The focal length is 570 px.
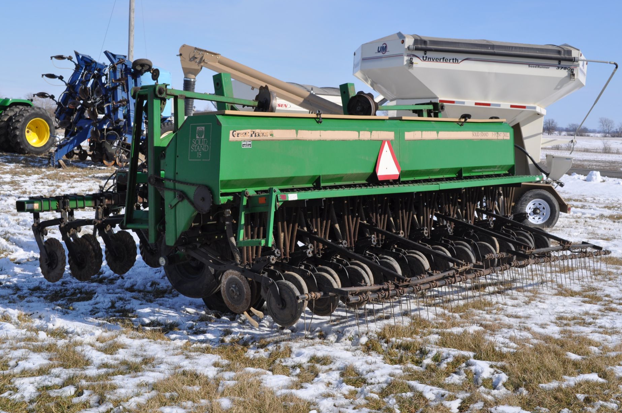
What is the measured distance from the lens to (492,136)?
6885 millimetres

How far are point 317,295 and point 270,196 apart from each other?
2.83 feet

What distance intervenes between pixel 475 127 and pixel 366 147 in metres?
1.86

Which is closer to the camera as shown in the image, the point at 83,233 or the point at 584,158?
the point at 83,233

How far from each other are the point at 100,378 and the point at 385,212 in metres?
3.24

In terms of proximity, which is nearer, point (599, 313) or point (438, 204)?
point (599, 313)

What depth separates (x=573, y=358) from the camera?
4310 millimetres

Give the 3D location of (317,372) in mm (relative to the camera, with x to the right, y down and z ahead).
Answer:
(49, 1175, 4052)

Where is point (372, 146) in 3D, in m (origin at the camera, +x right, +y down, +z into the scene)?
(0.60, -0.59, 5.58)

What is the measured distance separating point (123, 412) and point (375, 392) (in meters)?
1.57

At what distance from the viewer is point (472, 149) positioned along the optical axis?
6.65 m

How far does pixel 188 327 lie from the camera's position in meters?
5.06

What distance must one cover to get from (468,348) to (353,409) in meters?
1.35

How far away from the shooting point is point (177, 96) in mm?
5054

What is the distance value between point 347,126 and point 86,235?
2896 mm

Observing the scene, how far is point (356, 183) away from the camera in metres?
5.57

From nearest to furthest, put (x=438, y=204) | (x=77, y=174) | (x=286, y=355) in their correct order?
(x=286, y=355) → (x=438, y=204) → (x=77, y=174)

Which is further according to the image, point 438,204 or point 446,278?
point 438,204

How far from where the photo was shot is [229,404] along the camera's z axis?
3.54 metres

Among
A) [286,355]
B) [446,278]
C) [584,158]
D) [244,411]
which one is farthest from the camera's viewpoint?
[584,158]

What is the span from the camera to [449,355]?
169 inches

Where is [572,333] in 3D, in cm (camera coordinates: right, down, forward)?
(225, 109, 492)

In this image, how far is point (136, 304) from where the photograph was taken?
570cm
